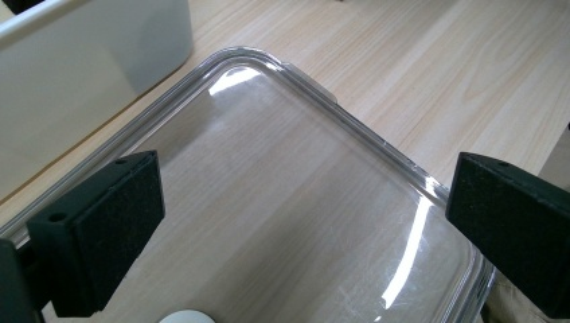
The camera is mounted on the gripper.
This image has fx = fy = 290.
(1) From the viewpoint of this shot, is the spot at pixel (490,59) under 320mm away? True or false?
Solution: True
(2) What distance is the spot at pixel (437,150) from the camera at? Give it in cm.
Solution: It's about 18.4cm away.
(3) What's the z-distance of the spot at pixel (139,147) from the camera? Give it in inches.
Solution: Roughly 6.4in from the viewpoint.
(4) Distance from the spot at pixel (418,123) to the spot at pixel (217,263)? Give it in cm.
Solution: About 15.0cm apart.
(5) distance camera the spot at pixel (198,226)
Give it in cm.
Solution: 15.3cm.
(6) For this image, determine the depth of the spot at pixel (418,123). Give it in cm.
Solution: Looks like 18.9cm.
